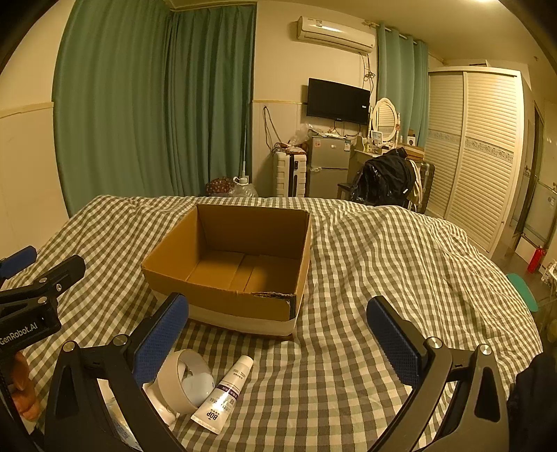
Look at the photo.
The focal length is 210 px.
Need depth of the spot at (349,311) from the camera. Roughly is fine. -> 0.3 meters.
How far does the spot at (252,348) sit from the spot at (381,74)? Roughly is fine. -> 2.9 meters.
If I'm looking through this camera, how far away is the spot at (163,109)? Roughly is fine. -> 1.7 meters.
What's the depth of the spot at (180,75) in this frame? Roughly is fine. -> 1.6 meters.
